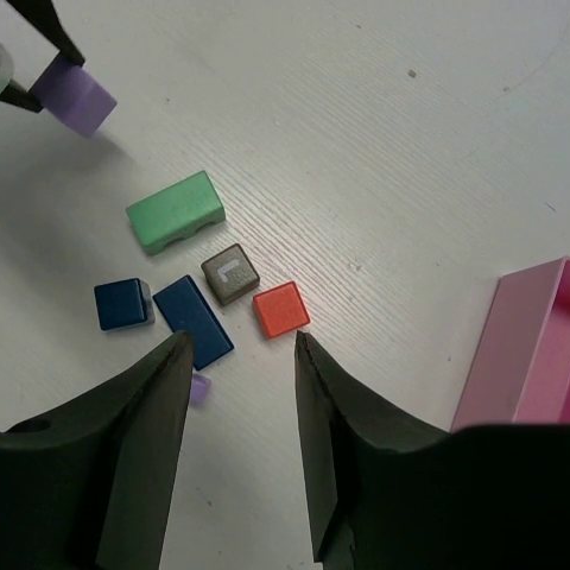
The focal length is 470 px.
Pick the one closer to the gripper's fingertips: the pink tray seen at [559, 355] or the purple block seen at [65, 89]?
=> the purple block
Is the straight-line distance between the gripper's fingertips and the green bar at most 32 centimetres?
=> yes
